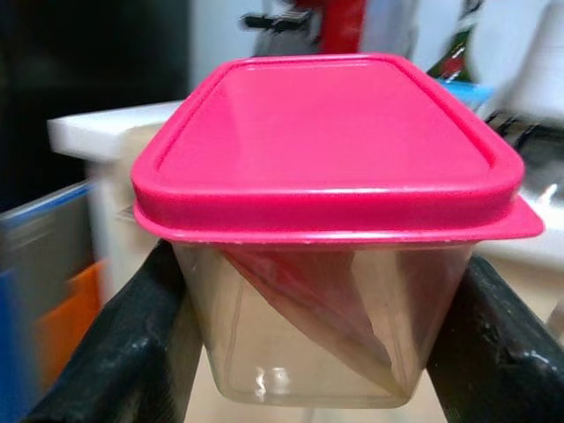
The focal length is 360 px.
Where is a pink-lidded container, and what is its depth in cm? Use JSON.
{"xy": [323, 191], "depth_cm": 5.4}
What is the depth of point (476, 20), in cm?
62.7
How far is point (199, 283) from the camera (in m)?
0.068
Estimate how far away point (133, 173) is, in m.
0.061
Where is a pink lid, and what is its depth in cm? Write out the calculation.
Pixel: (315, 149)
Opposite edges: (145, 149), (511, 149)
Size in the image = 511 - 145 = 366 px
Real size ≈ 6.7 cm
Distance = focal length · real size / size in the image = 360 · 6.7 / 366 = 6.6 cm
